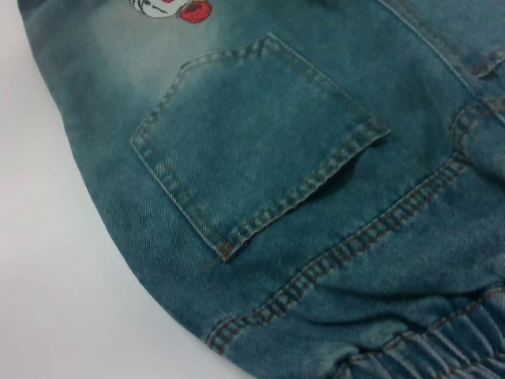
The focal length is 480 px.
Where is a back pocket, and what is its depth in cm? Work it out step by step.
Location: (252, 133)
Opposite edges: (166, 193), (321, 72)
Size in pixels = √((321 − 166)² + (193 − 72)²) = 197 px
Real size ≈ 12.5 cm
Distance = focal length × real size / size in pixels = 480 × 12.5 / 197 = 30.5 cm
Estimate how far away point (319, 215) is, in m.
0.257
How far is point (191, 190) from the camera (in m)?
0.280
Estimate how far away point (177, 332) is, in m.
0.237
